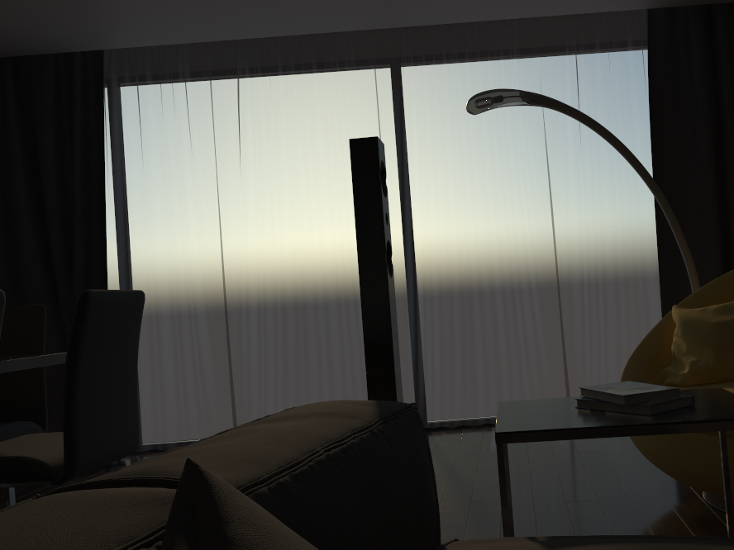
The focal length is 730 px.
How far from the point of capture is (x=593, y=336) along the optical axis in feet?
15.3

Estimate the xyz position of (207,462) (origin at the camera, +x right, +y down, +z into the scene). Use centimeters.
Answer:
(-20, 24, 94)

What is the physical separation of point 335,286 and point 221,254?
770 millimetres

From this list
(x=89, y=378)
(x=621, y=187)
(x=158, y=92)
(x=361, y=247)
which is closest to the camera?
(x=361, y=247)

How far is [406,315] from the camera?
481 cm

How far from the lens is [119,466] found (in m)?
4.55

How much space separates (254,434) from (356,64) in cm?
411

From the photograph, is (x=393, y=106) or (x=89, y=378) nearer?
(x=89, y=378)

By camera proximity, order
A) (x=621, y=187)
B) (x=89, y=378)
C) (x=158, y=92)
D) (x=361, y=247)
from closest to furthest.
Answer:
(x=361, y=247), (x=89, y=378), (x=621, y=187), (x=158, y=92)

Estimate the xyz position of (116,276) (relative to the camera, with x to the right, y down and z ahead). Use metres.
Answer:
(-1.62, 0.01, 4.95)

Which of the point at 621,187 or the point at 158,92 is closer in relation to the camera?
the point at 621,187

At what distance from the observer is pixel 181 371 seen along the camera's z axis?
16.1 feet

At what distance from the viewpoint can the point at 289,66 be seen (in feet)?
16.1

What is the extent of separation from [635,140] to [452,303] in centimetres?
164

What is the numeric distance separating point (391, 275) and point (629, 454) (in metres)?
2.30

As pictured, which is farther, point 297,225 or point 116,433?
point 297,225

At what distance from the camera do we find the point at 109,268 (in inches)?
198

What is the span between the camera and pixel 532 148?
15.6 ft

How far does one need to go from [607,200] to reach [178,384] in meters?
3.08

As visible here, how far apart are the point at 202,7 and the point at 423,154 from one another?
1611 millimetres

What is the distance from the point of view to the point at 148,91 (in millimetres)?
4988

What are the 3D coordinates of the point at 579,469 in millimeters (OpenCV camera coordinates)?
(1005, 924, 3358)

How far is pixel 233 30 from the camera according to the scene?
14.2 ft
